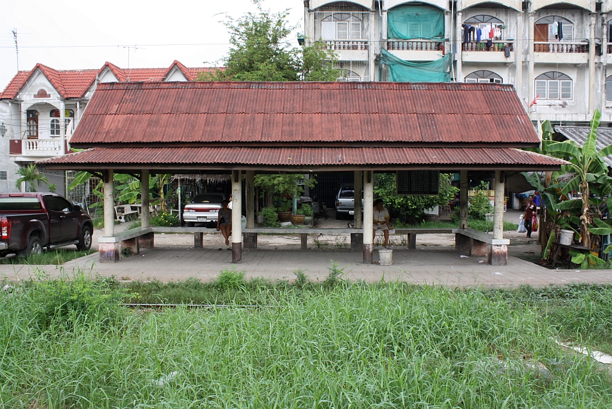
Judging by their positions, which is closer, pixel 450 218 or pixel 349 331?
pixel 349 331

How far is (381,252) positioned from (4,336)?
8166 mm

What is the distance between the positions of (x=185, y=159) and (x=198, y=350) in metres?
6.39

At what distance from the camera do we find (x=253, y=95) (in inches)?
506

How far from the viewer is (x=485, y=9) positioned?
2533 centimetres

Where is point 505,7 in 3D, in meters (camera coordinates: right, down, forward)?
(11.51, -11.38, 25.06)

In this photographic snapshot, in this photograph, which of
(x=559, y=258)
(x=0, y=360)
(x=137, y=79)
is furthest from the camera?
(x=137, y=79)

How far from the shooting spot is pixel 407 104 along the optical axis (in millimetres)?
12453

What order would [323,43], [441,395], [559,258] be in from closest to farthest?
[441,395]
[559,258]
[323,43]

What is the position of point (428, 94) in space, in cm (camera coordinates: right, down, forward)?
(361, -324, 1281)

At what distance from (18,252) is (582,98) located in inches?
1128

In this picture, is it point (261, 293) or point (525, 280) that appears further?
point (525, 280)

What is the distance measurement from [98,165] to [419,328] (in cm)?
848

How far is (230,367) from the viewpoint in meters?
4.69

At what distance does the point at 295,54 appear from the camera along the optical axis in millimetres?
19594

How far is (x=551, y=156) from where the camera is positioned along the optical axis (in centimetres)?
1151

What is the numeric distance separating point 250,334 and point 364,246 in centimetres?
639

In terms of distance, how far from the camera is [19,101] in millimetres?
25500

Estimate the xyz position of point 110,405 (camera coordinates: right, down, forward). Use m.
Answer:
(-1.97, 2.02, 4.37)

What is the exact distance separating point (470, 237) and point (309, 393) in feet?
33.3

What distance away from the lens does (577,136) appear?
13.5m

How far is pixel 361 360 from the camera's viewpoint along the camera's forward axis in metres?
4.83

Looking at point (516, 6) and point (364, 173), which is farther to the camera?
point (516, 6)
